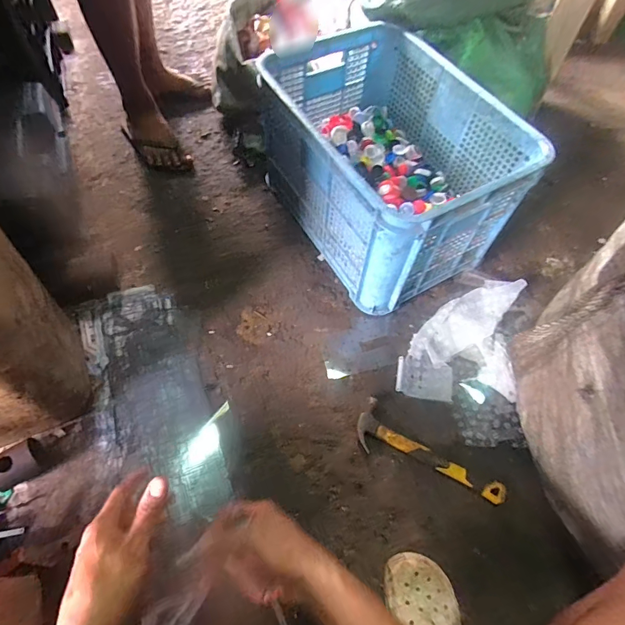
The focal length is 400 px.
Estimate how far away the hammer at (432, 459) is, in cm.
75.0
